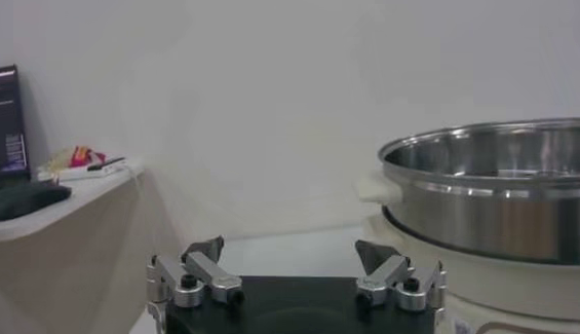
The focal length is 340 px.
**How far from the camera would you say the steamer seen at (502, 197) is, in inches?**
~11.1 in.

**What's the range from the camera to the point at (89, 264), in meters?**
~0.827 m.

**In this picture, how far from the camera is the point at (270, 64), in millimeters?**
~687 mm.

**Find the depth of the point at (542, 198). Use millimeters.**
~269 mm.

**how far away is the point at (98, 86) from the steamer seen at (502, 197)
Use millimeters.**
~770 mm.

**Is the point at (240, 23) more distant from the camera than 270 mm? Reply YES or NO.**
YES.

